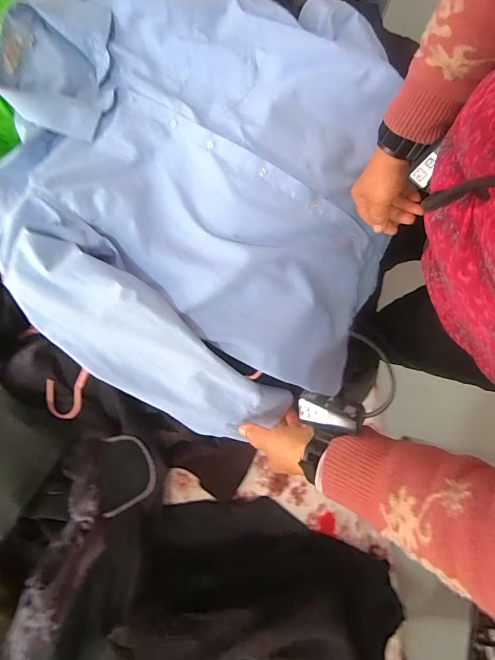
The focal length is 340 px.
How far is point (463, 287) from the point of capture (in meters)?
0.25

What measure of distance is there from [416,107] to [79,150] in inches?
18.07

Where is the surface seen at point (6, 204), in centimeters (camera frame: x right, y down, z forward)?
(-35.5, -19.2, 47.3)

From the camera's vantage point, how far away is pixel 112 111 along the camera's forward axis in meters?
0.47

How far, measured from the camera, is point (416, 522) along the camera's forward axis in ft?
1.09

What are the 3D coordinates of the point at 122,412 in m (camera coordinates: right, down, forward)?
(-0.192, 0.110, 0.573)

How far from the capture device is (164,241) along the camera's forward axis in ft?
1.49

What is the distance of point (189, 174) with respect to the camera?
1.494ft

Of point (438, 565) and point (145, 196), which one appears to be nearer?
point (438, 565)

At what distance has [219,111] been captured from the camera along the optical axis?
45.7 centimetres

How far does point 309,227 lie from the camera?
0.46 m

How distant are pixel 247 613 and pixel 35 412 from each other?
38.5 centimetres

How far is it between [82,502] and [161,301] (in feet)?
1.05

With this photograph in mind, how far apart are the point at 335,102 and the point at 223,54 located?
18.8 cm

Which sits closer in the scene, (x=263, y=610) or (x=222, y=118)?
(x=222, y=118)

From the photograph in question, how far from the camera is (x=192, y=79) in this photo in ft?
1.49

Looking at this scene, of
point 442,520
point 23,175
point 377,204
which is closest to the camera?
point 442,520

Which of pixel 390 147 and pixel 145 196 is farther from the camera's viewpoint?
pixel 145 196

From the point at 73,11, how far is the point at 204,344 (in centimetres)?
51.7

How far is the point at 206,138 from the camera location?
441mm

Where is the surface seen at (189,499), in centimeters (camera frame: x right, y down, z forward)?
(-9.7, 26.1, 65.9)

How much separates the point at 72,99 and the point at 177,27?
193 millimetres

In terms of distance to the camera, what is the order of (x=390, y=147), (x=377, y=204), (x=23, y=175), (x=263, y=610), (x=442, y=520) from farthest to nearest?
(x=263, y=610)
(x=23, y=175)
(x=377, y=204)
(x=390, y=147)
(x=442, y=520)
